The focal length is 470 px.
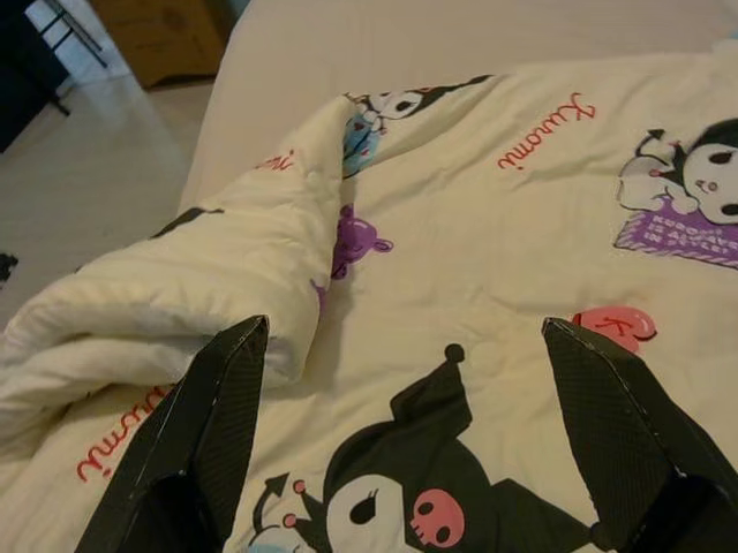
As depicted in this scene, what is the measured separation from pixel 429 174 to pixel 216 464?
22.75 inches

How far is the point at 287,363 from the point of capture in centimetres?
41.6

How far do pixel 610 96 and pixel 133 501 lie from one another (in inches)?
28.56

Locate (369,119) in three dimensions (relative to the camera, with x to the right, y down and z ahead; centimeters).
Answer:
(0.2, -21.8, 66.7)

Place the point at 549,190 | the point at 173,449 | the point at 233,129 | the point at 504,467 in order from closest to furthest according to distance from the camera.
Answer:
the point at 173,449, the point at 504,467, the point at 549,190, the point at 233,129

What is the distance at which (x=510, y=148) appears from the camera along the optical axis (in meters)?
0.623

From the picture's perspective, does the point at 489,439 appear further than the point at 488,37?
No

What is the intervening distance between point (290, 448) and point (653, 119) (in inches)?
22.97

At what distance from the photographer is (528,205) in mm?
567

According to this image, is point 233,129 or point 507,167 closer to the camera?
point 507,167

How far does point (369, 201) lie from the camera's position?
610mm

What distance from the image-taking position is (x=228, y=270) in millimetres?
444

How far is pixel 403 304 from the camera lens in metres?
0.506

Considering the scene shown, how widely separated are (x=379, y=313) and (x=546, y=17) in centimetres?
72.5

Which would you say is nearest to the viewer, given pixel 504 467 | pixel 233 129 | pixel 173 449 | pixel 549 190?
pixel 173 449

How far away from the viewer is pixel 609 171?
57.6 cm

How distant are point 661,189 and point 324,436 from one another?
463 millimetres

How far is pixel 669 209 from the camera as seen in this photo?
52.4 centimetres

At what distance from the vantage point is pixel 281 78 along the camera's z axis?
0.878 m

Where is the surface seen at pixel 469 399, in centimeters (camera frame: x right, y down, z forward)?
(9.1, 11.2, 42.5)

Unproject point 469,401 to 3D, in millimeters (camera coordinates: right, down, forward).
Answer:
(91, 114, 423)

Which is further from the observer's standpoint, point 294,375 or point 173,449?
point 294,375

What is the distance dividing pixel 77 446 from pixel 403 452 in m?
0.300
